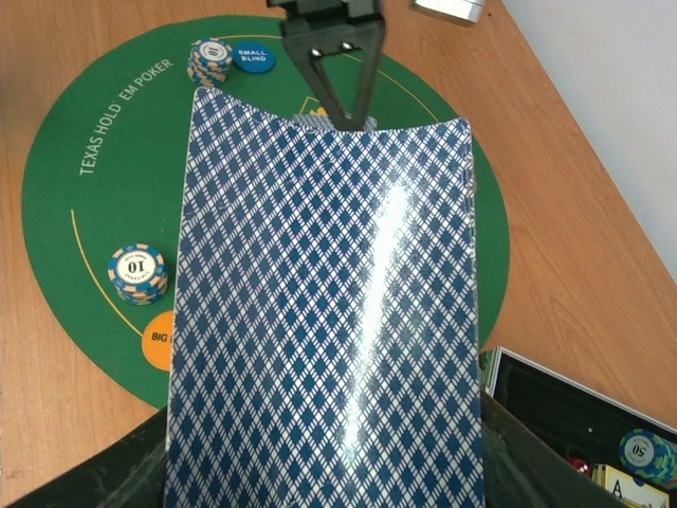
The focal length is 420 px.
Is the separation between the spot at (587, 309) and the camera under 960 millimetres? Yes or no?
Yes.
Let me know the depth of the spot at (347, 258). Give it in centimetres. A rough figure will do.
8 centimetres.
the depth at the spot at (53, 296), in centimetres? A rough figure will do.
32 centimetres.
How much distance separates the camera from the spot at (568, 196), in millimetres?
529 millimetres.
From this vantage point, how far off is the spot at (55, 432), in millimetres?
284 millimetres.
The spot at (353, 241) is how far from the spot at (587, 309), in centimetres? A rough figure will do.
47 centimetres.
